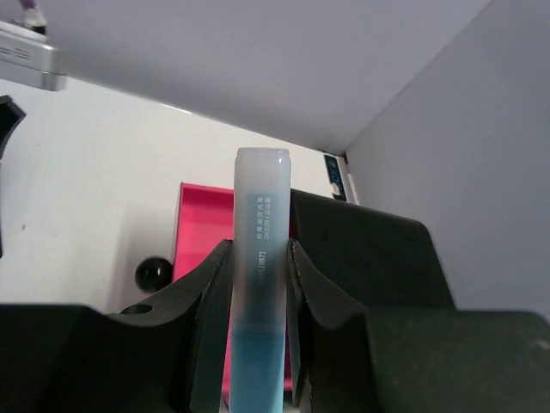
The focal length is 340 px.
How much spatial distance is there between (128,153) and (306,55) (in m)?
0.330

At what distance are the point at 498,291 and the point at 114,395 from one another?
0.496 metres

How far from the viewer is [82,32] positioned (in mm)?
494

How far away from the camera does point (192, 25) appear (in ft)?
1.652

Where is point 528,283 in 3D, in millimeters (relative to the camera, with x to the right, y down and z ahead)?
(303, 86, 397)

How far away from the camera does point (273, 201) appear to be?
0.445 feet

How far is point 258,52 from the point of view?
550 millimetres

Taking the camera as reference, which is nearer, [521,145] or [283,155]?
[283,155]

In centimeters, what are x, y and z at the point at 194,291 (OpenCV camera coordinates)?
(-2.1, 2.1, 8.9)

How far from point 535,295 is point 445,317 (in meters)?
0.465

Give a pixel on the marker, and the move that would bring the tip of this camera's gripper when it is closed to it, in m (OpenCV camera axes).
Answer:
(259, 249), offset (0.000, -0.001, -0.014)

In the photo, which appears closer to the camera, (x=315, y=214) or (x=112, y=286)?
(x=315, y=214)

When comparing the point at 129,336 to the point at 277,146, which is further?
the point at 277,146

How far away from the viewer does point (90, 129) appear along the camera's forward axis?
18.33 inches

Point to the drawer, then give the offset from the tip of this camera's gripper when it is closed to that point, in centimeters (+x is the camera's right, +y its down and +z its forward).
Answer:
[199, 224], offset (-6.7, -0.4, 17.8)

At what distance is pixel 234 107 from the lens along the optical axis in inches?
25.16

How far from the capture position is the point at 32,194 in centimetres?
38.4

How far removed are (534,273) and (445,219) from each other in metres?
0.141

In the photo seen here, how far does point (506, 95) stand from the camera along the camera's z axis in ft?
1.513
